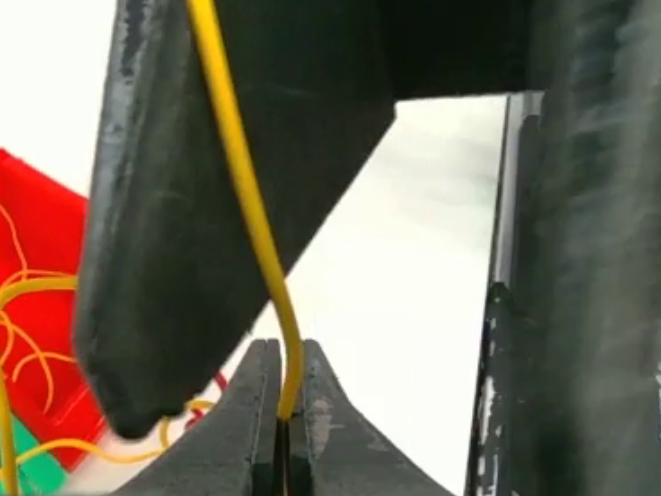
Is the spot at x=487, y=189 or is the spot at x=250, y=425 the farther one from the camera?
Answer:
the spot at x=487, y=189
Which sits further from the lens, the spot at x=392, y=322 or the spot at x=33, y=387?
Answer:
the spot at x=392, y=322
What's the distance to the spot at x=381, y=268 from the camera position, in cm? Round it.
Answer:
54 cm
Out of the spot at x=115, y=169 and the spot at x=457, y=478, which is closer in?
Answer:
the spot at x=115, y=169
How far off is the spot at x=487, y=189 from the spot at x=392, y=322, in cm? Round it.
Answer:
15 cm
